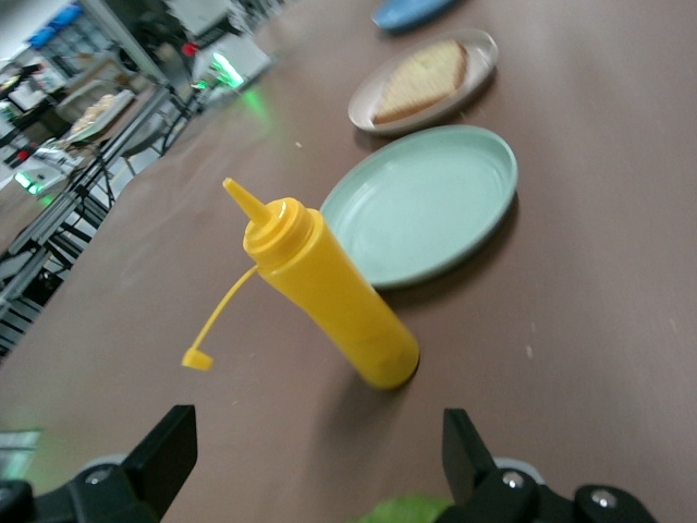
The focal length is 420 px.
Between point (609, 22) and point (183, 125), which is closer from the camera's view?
point (609, 22)

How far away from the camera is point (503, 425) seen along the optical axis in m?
0.242

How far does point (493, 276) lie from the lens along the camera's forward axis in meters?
0.313

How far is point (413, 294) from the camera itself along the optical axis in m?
0.341

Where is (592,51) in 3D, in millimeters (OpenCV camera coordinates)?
(253, -222, 438)

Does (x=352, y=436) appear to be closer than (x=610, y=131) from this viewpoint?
Yes

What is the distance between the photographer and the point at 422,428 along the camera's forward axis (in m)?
0.264

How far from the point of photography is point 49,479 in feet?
1.371

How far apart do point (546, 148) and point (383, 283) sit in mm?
196

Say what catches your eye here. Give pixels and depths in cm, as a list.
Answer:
- bread (420, 82): 53.7 cm
- plate (479, 49): 53.3 cm

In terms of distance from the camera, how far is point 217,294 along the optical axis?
1.604 feet

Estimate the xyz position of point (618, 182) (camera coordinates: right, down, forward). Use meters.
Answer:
(0.201, -0.061, 0.314)

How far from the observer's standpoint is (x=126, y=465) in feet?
0.371

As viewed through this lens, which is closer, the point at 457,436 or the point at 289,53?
the point at 457,436

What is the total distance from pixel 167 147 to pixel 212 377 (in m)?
0.817

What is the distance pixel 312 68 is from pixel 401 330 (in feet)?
2.549

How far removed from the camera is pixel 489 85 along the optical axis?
1.625 feet

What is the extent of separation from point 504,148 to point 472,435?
0.975ft
